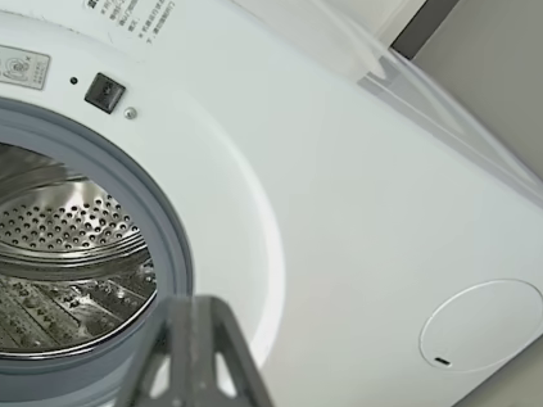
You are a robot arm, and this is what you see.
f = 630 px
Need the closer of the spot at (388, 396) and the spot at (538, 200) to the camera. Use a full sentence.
Weighing the spot at (388, 396) against the spot at (538, 200) for camera distance, the nearer is the spot at (538, 200).

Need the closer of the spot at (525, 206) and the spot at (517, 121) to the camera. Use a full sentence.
Weighing the spot at (525, 206) against the spot at (517, 121) for camera distance, the nearer is the spot at (525, 206).

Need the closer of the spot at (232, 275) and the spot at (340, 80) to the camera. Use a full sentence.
Weighing the spot at (232, 275) against the spot at (340, 80) for camera distance, the nearer is the spot at (340, 80).

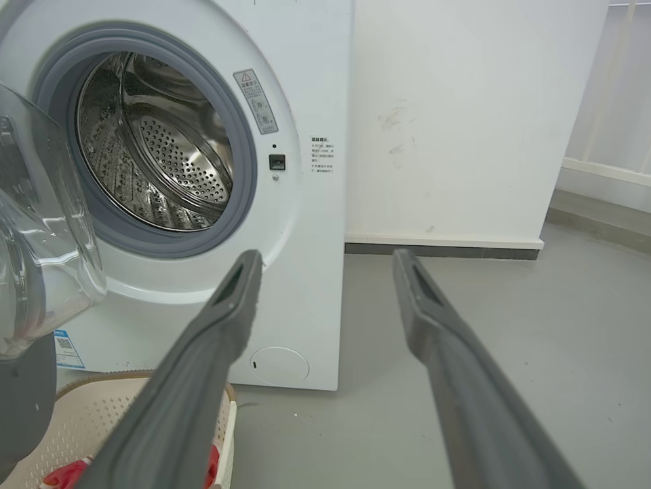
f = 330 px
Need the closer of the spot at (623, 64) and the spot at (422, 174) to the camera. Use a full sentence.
Weighing the spot at (623, 64) against the spot at (422, 174) for camera distance, the nearer is the spot at (422, 174).

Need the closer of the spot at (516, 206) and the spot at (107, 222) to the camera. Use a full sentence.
Weighing the spot at (516, 206) against the spot at (107, 222) for camera distance, the nearer is the spot at (107, 222).

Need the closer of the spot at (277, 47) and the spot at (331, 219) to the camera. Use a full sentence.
Weighing the spot at (277, 47) against the spot at (331, 219) for camera distance, the nearer is the spot at (277, 47).

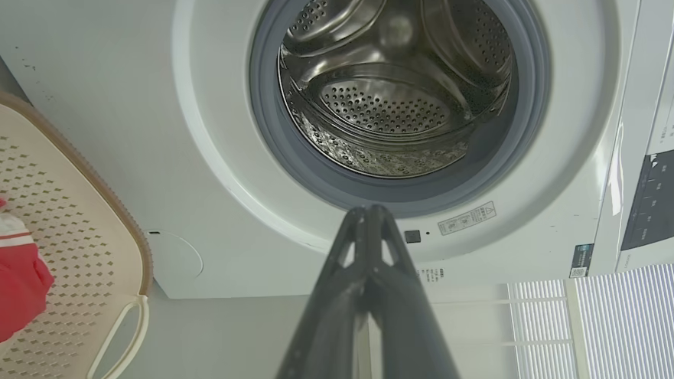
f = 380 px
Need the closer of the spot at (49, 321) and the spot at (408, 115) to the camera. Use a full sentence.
Weighing the spot at (49, 321) against the spot at (408, 115) for camera distance, the nearer is the spot at (49, 321).

